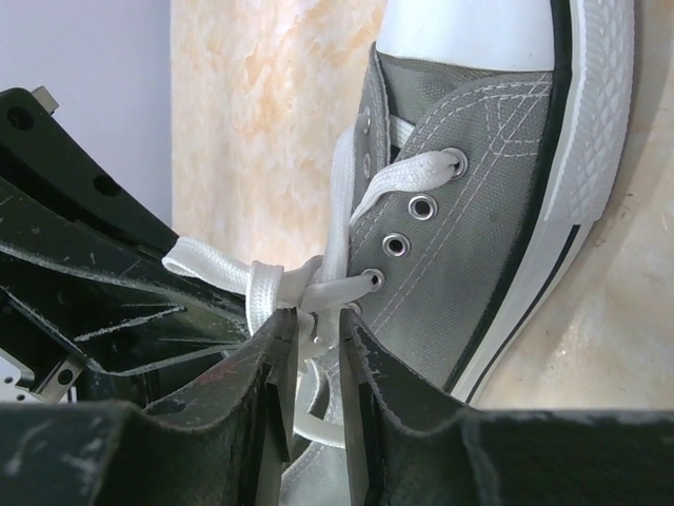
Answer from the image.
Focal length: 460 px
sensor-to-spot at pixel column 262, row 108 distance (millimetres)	356
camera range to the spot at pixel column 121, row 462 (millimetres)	31
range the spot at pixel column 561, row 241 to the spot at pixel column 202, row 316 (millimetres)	118
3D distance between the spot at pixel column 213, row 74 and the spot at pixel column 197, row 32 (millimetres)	80
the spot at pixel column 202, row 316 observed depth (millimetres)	157
